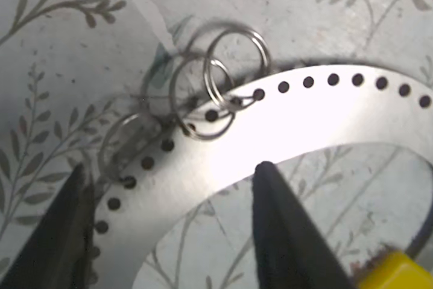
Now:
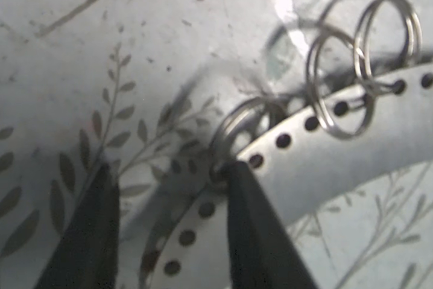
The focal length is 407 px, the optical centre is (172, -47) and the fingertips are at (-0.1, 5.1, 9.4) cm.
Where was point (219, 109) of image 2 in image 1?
[116, 111]
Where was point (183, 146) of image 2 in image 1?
[90, 141]
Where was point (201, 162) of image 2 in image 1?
[106, 155]
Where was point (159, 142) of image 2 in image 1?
[71, 139]
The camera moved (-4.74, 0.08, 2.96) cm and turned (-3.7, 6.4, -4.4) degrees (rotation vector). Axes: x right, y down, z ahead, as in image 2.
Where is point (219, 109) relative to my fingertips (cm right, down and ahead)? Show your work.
In image 1: (116, 111)
Lens distortion: small
Without the rotation = (116, 111) rotated by (3.7, -6.4, 4.4) degrees = (59, 78)
Parallax in x = 59 - 219 = -160 px
Pixels from centre = 59 - 172 = -113 px
Depth = (focal length * move right - pixels from centre * move ahead) / parallax = (407 * (-4.74) - (-113) * 2.96) / (-160) = (-1929.18 - (-334.48)) / (-160) = -1594.7 / (-160) = 10.0 cm
Right of the camera ~ 1.2 cm
Down from the camera ~ 3.6 cm
From the fingertips = (right, down, depth) - fingertips = (1.2, 3.6, 10.0) - (-0.1, 5.1, 9.4) = (1.3, -1.5, 0.6) cm
Between the fingers? maybe
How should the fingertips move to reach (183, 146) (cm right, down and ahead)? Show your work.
In image 1: (90, 141)
Lens distortion: small
Without the rotation = (90, 141) rotated by (3.7, -6.4, 4.4) degrees = (31, 107)
Parallax in x = 31 - 183 = -152 px
Pixels from centre = 31 - 172 = -141 px
Depth = (focal length * move right - pixels from centre * move ahead) / parallax = (407 * (-4.74) - (-141) * 2.96) / (-152) = (-1929.18 - (-417.36)) / (-152) = -1511.82 / (-152) = 9.9 cm
Right of the camera ~ 0.3 cm
Down from the camera ~ 4.4 cm
From the fingertips = (right, down, depth) - fingertips = (0.3, 4.4, 9.9) - (-0.1, 5.1, 9.4) = (0.4, -0.7, 0.5) cm
Between the fingers? maybe
